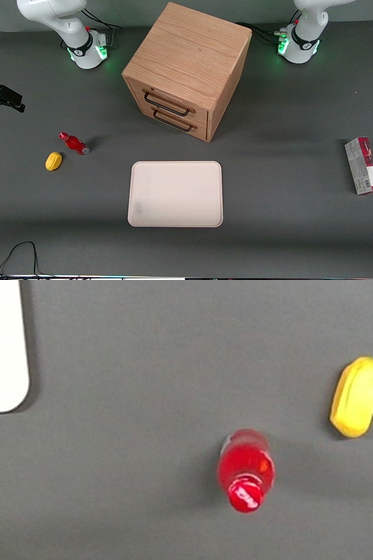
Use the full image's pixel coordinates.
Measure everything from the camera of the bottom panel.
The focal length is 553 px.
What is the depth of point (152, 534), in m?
0.642
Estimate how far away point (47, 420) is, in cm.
61.6
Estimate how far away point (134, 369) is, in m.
0.605
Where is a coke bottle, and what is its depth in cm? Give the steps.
Position in the image: (247, 469)
Edges: (218, 470), (275, 470)
Size in the image = 275 - 218 = 57 px
Actual size ≈ 5.1 cm
Distance = focal length · actual size / size in the image = 553 · 5.1 / 57 = 49.5 cm
